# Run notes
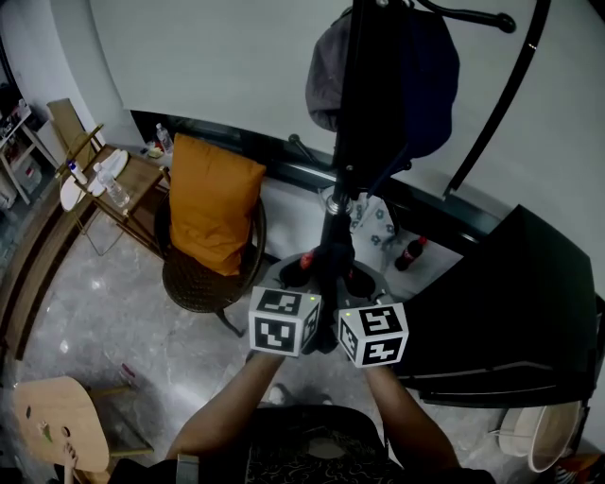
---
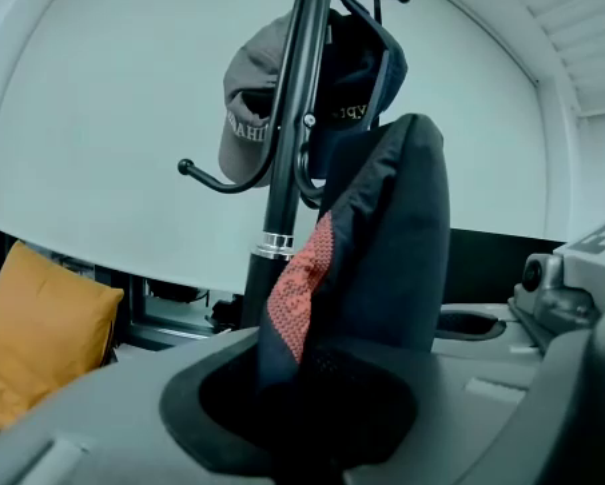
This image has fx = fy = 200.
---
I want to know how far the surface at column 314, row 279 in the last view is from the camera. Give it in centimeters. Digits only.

8.6

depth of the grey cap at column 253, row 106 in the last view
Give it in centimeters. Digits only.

20.8

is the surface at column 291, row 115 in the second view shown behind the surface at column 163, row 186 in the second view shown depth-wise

No

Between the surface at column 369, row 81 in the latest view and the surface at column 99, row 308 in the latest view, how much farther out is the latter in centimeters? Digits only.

10.7

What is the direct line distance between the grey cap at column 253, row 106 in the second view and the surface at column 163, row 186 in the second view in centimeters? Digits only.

43.2

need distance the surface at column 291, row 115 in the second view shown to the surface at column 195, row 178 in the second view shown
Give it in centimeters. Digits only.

13.3

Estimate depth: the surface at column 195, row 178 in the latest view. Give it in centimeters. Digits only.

21.2

